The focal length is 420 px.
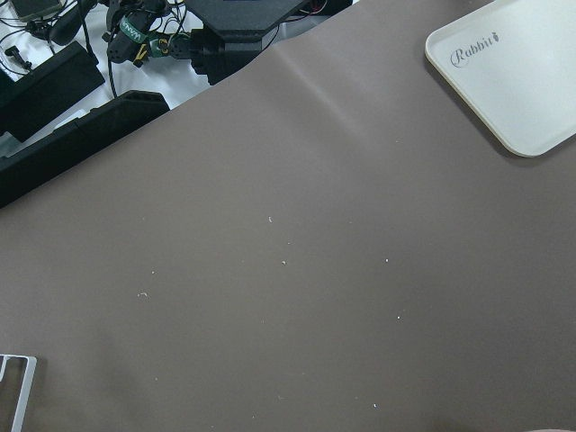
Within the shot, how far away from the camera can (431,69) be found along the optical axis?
0.572m

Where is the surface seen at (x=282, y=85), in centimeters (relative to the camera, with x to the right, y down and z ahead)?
(-0.9, -18.0, 56.4)

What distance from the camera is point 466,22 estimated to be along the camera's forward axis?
1.950 feet

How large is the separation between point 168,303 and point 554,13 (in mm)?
665

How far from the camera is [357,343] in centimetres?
44.9

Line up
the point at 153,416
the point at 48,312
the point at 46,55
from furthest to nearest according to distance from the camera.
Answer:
the point at 46,55 → the point at 48,312 → the point at 153,416

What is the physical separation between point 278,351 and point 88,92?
1.719 ft

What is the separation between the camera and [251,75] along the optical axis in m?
0.569

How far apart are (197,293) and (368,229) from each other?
21.0 cm

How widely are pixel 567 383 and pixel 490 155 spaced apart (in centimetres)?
27.1

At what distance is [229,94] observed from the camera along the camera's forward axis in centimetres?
55.9

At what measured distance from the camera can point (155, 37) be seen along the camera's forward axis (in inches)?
26.37

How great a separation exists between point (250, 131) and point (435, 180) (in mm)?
239

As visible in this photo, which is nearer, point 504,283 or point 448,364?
point 448,364

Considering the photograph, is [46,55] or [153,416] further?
[46,55]

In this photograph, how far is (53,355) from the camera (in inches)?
17.55

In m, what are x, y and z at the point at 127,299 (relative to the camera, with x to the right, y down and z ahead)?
(-0.179, 0.090, 0.466)

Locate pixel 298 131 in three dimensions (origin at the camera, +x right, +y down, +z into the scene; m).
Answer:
(0.013, -0.111, 0.539)

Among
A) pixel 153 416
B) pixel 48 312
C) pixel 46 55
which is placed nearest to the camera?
pixel 153 416

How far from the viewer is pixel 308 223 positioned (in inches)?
19.52

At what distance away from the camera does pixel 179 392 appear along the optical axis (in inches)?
17.03

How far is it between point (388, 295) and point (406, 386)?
0.311 ft

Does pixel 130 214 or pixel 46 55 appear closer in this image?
pixel 130 214
